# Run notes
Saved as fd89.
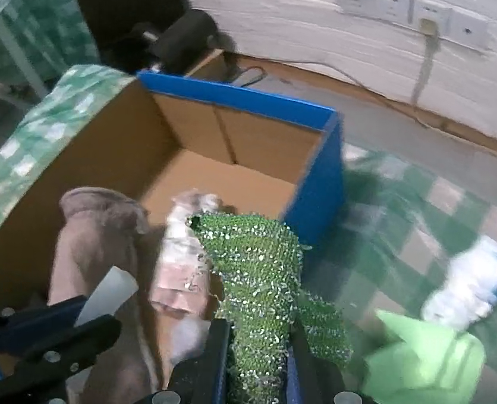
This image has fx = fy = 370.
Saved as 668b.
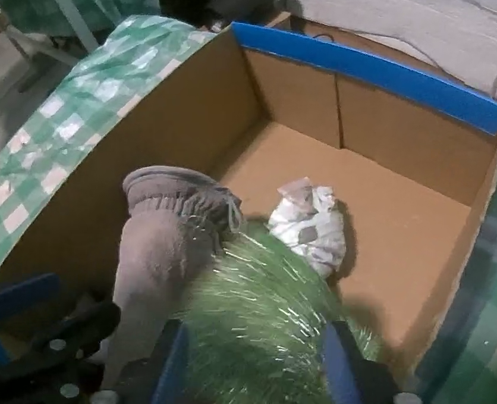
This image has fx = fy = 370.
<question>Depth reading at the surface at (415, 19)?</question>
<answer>~71.7 cm</answer>
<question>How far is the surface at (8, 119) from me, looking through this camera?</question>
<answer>~118.4 cm</answer>
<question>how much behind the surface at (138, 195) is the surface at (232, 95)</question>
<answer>~7.6 cm</answer>
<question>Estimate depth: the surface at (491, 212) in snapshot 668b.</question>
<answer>~24.1 cm</answer>
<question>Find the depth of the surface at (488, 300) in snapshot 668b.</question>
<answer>~20.5 cm</answer>
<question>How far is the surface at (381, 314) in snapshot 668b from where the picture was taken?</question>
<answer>~23.5 cm</answer>
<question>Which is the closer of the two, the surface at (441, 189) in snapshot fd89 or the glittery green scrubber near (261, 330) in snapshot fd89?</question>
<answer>The glittery green scrubber near (261, 330) in snapshot fd89</answer>
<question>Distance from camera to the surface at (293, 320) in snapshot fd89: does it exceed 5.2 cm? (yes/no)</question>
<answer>Yes</answer>
